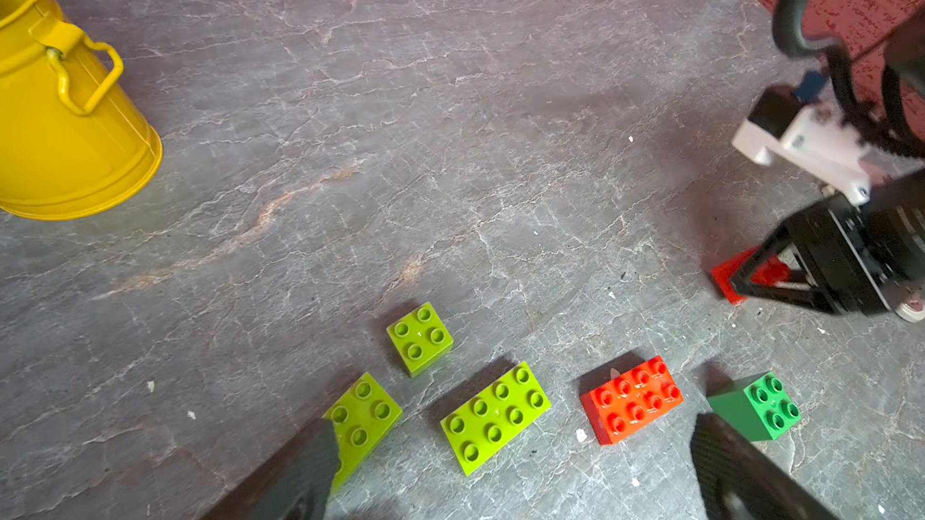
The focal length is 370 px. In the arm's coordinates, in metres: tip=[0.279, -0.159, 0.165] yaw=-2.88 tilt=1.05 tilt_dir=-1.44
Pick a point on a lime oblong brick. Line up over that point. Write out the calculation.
Lime oblong brick: at (480, 427)
Spot straight below the gripper: (461, 457)
Error right in the picture ≈ 0.011 m
Error up in the picture ≈ 0.015 m
Picture right, in the arm's axes = (cos(yaw), sin(yaw)) = (cos(-2.88), sin(-2.88)) = (-0.966, -0.259)
Picture up, in the arm's axes = (-sin(yaw), cos(yaw)) = (0.259, -0.966)
Move = error right × picture right + error up × picture up = 0.011 × (-0.966, -0.259) + 0.015 × (0.259, -0.966) = (-0.007, -0.017) m
Target = tip + move = (0.279, -0.159) + (-0.007, -0.017) = (0.272, -0.176) m
Length of the move = √((-0.007)² + (-0.017)²) = 0.018 m
Lined up before moving (within 0.02 m)? 0.018 < 0.02, so yes
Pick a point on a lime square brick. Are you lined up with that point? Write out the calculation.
Lime square brick: at (419, 334)
Spot straight below the gripper: (461, 457)
Error right in the picture ≈ -0.032 m
Error up in the picture ≈ 0.063 m
Picture right, in the arm's axes = (cos(yaw), sin(yaw)) = (cos(-2.88), sin(-2.88)) = (-0.966, -0.259)
Picture up, in the arm's axes = (-sin(yaw), cos(yaw)) = (0.259, -0.966)
Move = error right × picture right + error up × picture up = -0.032 × (-0.966, -0.259) + 0.063 × (0.259, -0.966) = (0.047, -0.053) m
Target = tip + move = (0.279, -0.159) + (0.047, -0.053) = (0.326, -0.212) m
Length of the move = √(0.047² + (-0.053)²) = 0.071 m
Lined up (within 0.02 m)? 0.071 ≥ 0.02, so no
